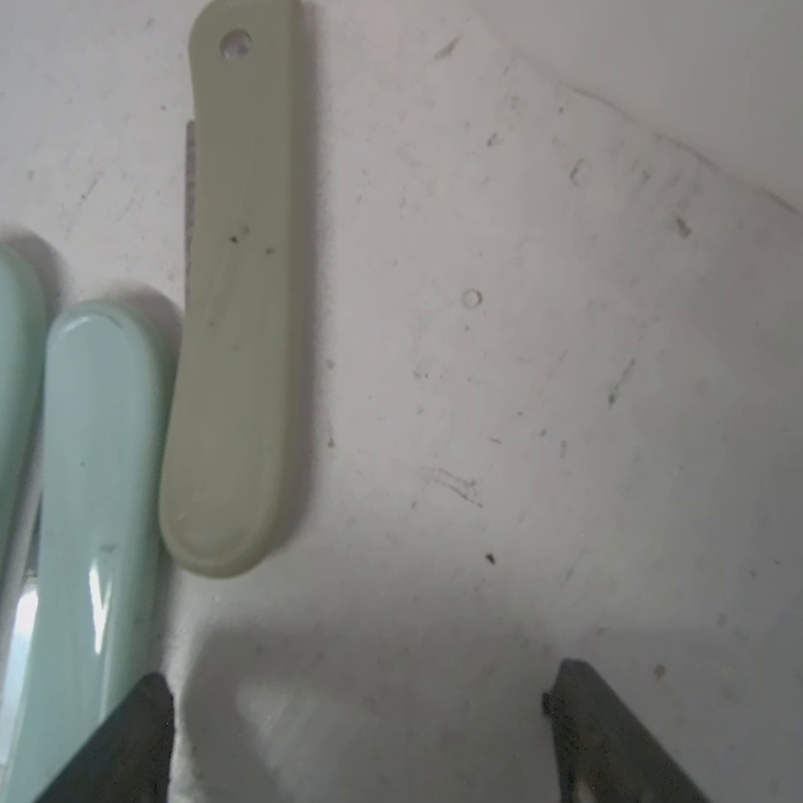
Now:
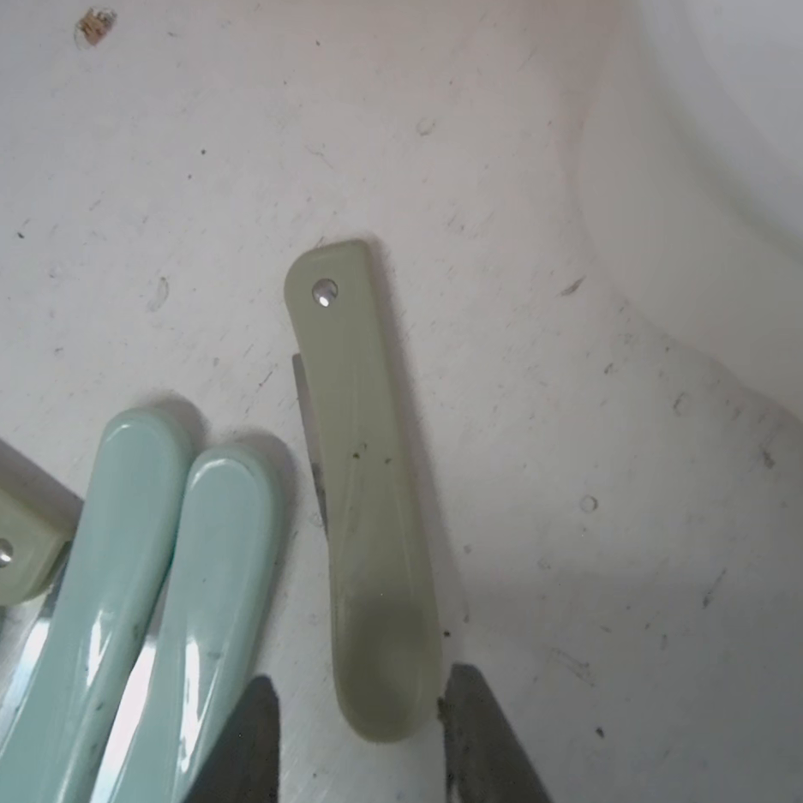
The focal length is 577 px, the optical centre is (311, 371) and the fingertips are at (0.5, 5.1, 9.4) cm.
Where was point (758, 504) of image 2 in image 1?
[672, 281]
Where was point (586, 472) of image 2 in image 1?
[468, 262]
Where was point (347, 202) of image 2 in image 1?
out of view
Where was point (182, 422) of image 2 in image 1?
[10, 246]
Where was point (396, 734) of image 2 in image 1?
[231, 566]
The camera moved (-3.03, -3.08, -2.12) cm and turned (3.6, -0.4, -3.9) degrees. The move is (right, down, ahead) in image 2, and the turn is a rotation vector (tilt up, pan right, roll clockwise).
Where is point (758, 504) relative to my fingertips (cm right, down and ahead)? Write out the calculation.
Same point in image 1: (672, 281)
Lens distortion: small, but non-square pixels can throw off triangulation
Estimated depth: about 12.4 cm
Right of the camera: about 9.6 cm
Down from the camera: about 2.7 cm
Offset = (right, down, depth) - fingertips = (9.6, 2.7, 12.4) - (0.5, 5.1, 9.4) = (9.1, -2.4, 3.0) cm
Between the fingers? no
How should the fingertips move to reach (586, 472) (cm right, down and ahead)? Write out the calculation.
Same point in image 1: (468, 262)
Lens distortion: small
With the camera's turn undone = (468, 262) rotated by (-3.6, 0.4, 3.9) degrees = (477, 310)
Disparity in y = 310 - 472 = -162 px
Pixels from centre = 310 - 371 = -61 px
Depth = (focal length * move down - pixels from centre * move ahead) / disparity = (577 * (-3.08) - (-61) * (-2.12)) / (-162) = (-1777.16 - 129.32) / (-162) = -1906.48 / (-162) = 11.8 cm
Right of the camera: about 5.6 cm
Down from the camera: about 1.9 cm
Offset = (right, down, depth) - fingertips = (5.6, 1.9, 11.8) - (0.5, 5.1, 9.4) = (5.1, -3.2, 2.4) cm
Between the fingers? no
